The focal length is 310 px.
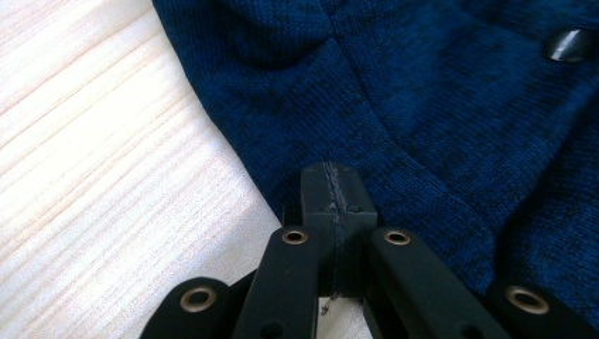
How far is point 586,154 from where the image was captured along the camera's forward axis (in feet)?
0.329

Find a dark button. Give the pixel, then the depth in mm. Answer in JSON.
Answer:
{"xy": [570, 45], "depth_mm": 115}

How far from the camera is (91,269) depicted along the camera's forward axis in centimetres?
11.0

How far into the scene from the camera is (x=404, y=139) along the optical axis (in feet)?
0.339

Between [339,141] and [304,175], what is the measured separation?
0.019 m

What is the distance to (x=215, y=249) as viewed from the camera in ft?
0.366

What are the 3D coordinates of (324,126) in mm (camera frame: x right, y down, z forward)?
(8, -15, 106)

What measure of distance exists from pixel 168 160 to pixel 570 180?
14.2cm

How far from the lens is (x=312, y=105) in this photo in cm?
10.8

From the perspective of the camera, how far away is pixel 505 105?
106mm

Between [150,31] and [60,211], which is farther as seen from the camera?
[150,31]

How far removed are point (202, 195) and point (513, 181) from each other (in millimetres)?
109

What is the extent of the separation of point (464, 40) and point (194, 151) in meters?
0.118

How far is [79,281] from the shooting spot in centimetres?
10.9

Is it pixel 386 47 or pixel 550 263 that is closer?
pixel 550 263

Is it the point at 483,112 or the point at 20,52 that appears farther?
the point at 20,52

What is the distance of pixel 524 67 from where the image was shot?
0.113 m

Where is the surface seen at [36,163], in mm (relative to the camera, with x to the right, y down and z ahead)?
(-107, -3, 123)
